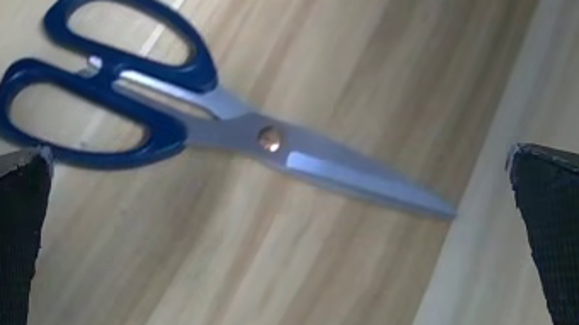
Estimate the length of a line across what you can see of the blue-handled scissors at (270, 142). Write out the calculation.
Physical size ~ 15.1 cm
Endpoints: (86, 71), (453, 213)
Size in the image = sqrt((453 - 86)**2 + (213 - 71)**2) = 394 px
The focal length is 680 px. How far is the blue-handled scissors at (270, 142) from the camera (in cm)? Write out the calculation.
Depth = focal length * physical size / size in the image = 680 * 15.1 / 394 = 26.1 cm
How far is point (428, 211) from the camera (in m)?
0.24
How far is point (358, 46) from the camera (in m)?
0.28
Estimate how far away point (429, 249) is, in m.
0.24
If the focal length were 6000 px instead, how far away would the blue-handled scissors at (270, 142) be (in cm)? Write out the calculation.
Depth = focal length * physical size / size in the image = 6000 * 15.1 / 394 = 229.9 cm
